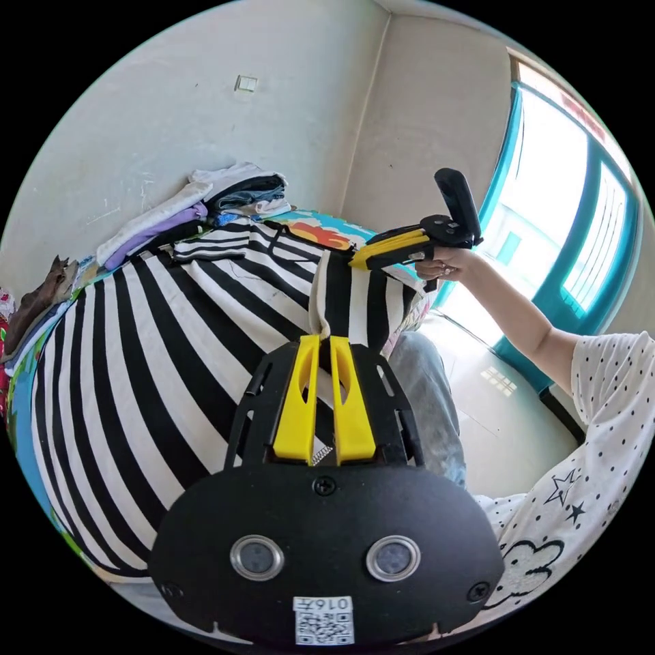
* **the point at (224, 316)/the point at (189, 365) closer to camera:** The point at (189, 365).
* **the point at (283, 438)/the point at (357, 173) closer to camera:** The point at (283, 438).
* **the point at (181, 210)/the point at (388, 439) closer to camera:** The point at (388, 439).
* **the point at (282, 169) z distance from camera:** 1.09 metres.
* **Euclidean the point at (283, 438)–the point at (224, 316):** 0.37 metres.
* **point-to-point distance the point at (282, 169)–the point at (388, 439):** 1.68 metres.
